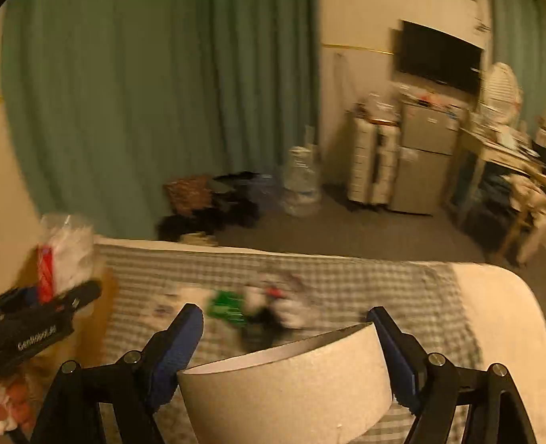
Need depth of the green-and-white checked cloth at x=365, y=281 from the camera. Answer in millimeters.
420 mm.
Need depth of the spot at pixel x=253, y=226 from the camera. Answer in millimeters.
1551 mm.
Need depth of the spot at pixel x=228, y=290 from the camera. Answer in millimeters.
438 mm.
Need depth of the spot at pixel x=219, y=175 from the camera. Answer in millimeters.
2092 mm.
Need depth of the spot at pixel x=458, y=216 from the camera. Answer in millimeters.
1464 mm.
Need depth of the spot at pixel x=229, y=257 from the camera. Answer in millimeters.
494 mm.
